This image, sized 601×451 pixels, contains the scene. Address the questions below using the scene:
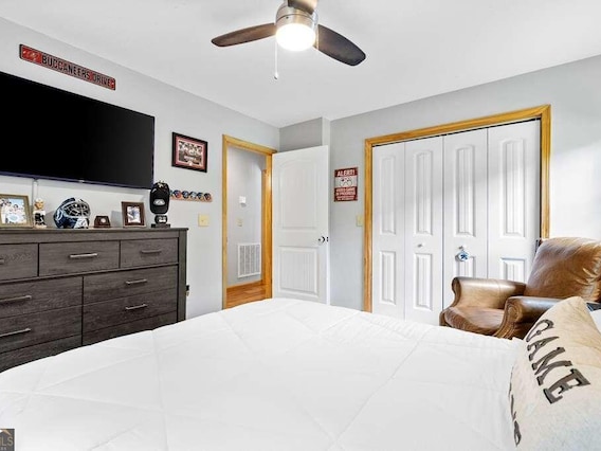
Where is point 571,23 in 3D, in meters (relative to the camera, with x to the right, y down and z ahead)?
(1.70, -1.27, 2.11)

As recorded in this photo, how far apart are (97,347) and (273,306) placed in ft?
2.69

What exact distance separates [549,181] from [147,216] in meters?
3.31

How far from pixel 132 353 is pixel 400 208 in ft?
9.62

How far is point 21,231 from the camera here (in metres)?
1.66

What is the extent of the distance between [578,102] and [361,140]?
1.82 metres

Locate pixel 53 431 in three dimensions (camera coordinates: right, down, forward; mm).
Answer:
(-501, 416, 632)

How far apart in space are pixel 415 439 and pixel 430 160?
119 inches

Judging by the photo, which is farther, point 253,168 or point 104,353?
point 253,168

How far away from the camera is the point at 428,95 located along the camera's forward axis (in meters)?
3.21

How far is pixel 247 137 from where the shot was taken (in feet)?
12.2

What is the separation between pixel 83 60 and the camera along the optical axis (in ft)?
7.57

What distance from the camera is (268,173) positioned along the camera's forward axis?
414 centimetres

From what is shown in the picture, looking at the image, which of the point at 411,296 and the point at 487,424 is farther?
the point at 411,296

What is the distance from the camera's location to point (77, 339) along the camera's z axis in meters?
1.87

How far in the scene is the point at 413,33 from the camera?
2164 millimetres

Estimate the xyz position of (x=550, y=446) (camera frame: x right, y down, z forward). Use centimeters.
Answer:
(38, 33, 51)

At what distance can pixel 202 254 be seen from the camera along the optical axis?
3.19 meters

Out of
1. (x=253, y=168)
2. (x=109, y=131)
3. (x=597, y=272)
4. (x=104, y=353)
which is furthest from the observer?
(x=253, y=168)

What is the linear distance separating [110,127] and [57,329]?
1.48 m

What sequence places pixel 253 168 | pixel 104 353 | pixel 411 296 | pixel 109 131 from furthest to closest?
1. pixel 253 168
2. pixel 411 296
3. pixel 109 131
4. pixel 104 353

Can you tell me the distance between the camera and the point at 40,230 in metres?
1.73

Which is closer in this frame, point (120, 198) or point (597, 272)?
point (597, 272)
